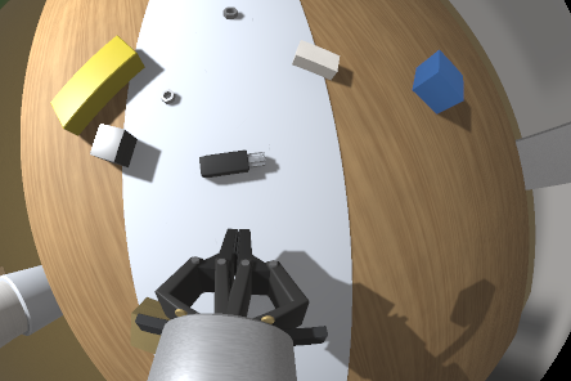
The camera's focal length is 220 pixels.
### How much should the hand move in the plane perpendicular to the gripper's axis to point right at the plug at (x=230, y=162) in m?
Left by 0.009 m, up by 0.042 m.

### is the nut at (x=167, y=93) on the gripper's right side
No.

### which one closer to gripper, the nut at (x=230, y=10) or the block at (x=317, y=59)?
The block.

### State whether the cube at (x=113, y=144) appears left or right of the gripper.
Left.

